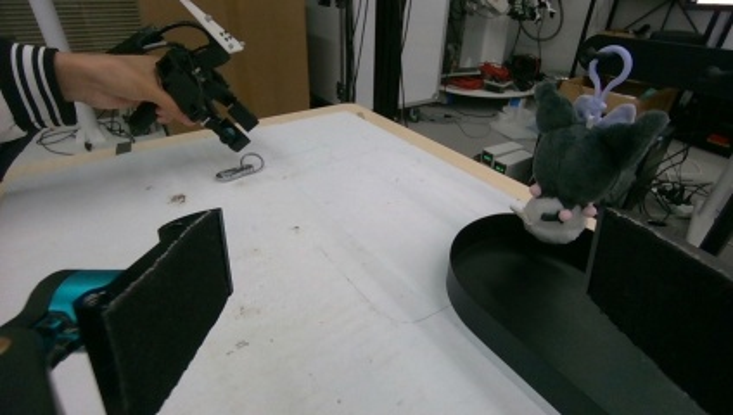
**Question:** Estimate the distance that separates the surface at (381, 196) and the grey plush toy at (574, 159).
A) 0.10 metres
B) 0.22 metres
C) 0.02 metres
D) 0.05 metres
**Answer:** B

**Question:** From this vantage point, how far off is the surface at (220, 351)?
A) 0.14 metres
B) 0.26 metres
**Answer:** B

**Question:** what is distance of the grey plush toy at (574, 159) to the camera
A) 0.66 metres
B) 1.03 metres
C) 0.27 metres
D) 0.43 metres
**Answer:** C

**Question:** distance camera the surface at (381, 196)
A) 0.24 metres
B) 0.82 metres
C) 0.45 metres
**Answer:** C

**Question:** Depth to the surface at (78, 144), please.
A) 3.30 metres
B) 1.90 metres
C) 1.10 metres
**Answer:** B

